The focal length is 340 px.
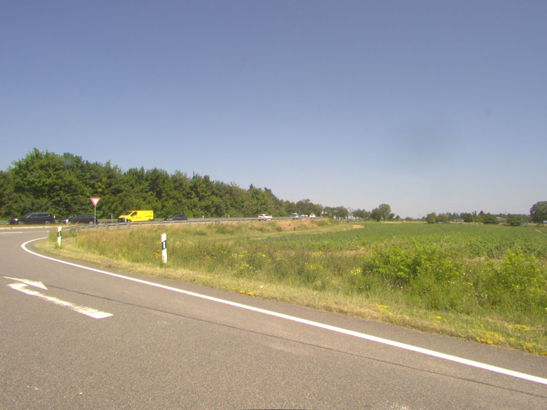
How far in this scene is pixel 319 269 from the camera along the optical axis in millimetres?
8868

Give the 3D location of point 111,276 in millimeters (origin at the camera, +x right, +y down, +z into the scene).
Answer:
(-4066, 1734, 8416)

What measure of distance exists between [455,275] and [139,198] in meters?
60.0

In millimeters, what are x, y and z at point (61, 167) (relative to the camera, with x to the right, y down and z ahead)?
(-31335, -5243, 49926)

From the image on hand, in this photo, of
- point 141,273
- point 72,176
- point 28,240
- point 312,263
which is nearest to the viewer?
point 141,273

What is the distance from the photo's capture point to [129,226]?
36942 millimetres

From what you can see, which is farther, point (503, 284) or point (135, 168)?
point (135, 168)

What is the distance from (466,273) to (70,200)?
173 feet

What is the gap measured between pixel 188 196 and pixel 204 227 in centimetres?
2926

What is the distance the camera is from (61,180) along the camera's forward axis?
159 ft

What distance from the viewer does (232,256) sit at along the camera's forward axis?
1319cm

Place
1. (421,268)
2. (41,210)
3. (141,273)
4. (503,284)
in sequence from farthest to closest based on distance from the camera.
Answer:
1. (41,210)
2. (141,273)
3. (421,268)
4. (503,284)

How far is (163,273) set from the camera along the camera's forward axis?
8.79 m

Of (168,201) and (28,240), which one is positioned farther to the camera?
(168,201)

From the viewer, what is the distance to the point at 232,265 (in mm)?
11371

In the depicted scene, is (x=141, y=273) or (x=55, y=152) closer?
(x=141, y=273)

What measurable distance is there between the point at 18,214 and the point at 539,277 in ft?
183

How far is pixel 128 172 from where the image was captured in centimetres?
6415

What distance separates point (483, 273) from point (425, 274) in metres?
1.59

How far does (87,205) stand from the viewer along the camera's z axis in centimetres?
5114

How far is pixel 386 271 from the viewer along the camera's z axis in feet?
29.6

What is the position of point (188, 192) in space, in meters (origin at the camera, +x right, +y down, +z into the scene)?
(-18.00, -2.51, 71.14)

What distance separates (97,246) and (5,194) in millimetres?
40517
